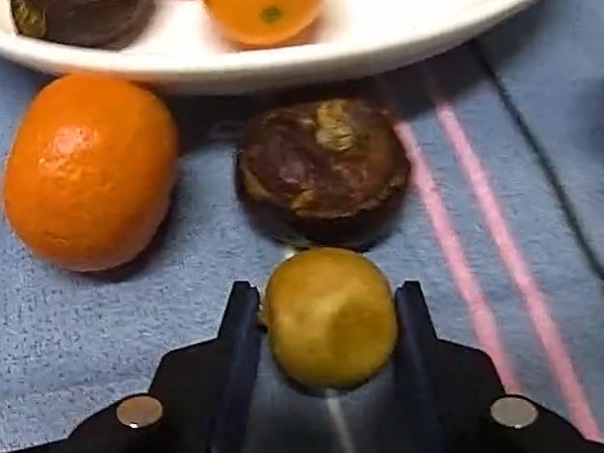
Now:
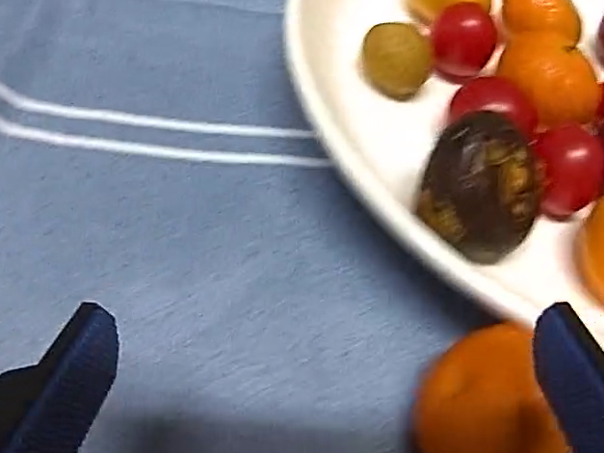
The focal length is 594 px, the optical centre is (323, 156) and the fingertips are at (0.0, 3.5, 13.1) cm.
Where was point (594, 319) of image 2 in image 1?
[221, 61]
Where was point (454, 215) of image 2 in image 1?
[29, 10]
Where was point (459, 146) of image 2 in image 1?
out of view
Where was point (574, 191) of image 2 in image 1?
out of view
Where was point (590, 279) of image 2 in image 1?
[218, 29]
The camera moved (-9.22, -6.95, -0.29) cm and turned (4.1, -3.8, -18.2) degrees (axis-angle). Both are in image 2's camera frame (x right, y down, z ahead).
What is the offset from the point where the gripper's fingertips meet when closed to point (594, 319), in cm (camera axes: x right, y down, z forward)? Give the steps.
In image 1: (221, 61)
Lens distortion: too large to triangulate
Estimated depth ≈ 17.0 cm
Right of the camera ≈ 8.7 cm
Down from the camera ≈ 5.2 cm
From the fingertips = (right, down, depth) - fingertips = (8.7, 5.2, 17.0) - (0.0, 3.5, 13.1) = (8.7, 1.7, 3.9) cm
Is that point where the fingertips would close? no
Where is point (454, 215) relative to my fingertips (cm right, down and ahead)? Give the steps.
In image 1: (29, 10)
Lens distortion: too large to triangulate
Estimated depth ≈ 16.0 cm
Right of the camera = (x - centre x) * depth / focal length = (454 - 323) * 16.0 / 594 = 3.5 cm
Down from the camera = (y - centre y) * depth / focal length = (215 - 156) * 16.0 / 594 = 1.6 cm
From the fingertips = (right, down, depth) - fingertips = (3.5, 1.6, 16.0) - (0.0, 3.5, 13.1) = (3.5, -1.9, 2.9) cm
Is that point where the fingertips would close? no
